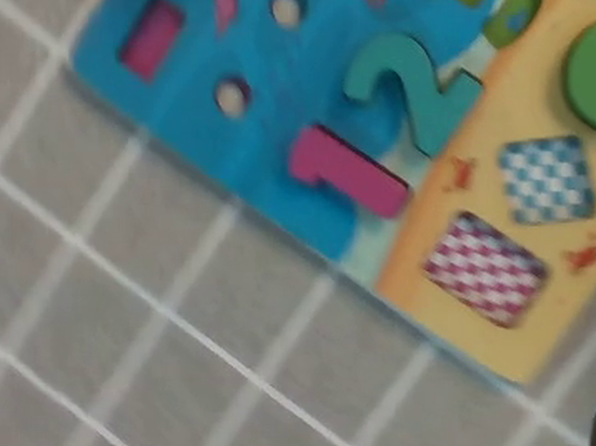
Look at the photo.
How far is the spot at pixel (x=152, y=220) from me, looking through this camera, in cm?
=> From the lens, the spot at pixel (x=152, y=220) is about 33.1 centimetres away.
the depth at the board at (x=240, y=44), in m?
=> The z-distance from the camera to the board at (x=240, y=44) is 0.317 metres.
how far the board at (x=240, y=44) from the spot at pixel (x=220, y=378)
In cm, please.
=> The 3D distance between the board at (x=240, y=44) and the spot at pixel (x=220, y=378) comes to 10.5 centimetres.
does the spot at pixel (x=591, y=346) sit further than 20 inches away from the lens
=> Nope.
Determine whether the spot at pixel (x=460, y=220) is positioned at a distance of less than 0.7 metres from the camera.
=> Yep.
